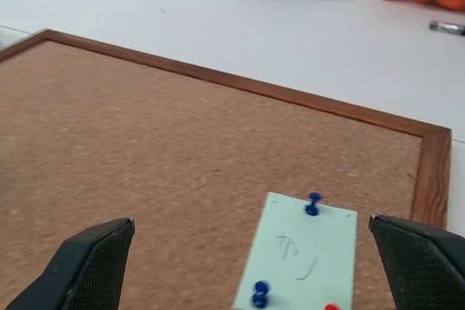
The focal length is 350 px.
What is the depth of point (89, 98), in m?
0.279
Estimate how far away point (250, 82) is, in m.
0.297
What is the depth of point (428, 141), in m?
0.243
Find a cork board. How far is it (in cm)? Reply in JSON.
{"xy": [79, 137], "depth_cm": 24.3}
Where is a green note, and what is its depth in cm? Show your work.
Location: (303, 253)
Edges: (251, 248), (353, 277)
Apparent size = √((353 - 251)² + (277 - 248)²) = 106 px
Real size ≈ 5.2 cm
Depth = focal length · real size / apparent size = 350 · 5.2 / 106 = 17.2 cm
